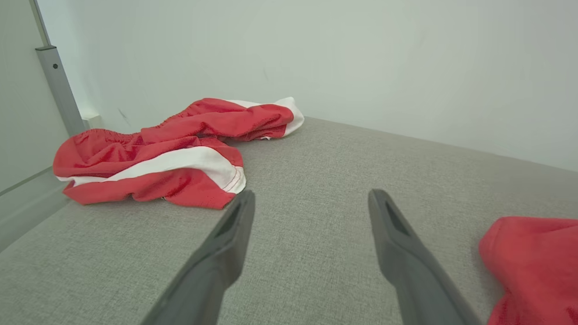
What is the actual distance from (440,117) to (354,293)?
0.518m

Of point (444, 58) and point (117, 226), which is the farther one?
point (444, 58)

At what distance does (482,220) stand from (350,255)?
14.6cm

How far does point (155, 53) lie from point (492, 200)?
0.808m

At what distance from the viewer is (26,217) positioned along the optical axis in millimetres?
736

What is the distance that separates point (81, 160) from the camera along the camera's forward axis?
340 millimetres

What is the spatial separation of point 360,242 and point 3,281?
0.291 meters

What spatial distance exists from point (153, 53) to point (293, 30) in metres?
0.385

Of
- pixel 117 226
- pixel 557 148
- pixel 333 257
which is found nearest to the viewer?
pixel 333 257

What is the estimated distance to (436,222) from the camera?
0.256 m

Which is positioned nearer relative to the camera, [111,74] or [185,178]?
[185,178]

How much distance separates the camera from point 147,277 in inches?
8.45

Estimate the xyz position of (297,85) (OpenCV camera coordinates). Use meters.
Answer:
(0.020, -0.177, 0.674)

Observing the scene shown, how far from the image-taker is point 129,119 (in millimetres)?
895

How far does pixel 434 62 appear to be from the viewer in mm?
556

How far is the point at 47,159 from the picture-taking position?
0.754m

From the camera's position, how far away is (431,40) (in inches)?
21.42

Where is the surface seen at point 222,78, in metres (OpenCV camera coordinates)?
(-0.162, -0.205, 0.731)

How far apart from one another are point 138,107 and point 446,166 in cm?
83.7

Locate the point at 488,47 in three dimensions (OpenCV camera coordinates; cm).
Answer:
(37.1, -21.6, 51.4)

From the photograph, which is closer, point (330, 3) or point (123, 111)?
point (330, 3)

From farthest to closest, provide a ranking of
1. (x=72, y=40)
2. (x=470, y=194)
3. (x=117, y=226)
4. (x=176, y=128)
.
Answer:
(x=72, y=40), (x=176, y=128), (x=470, y=194), (x=117, y=226)

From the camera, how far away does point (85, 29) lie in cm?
80.9
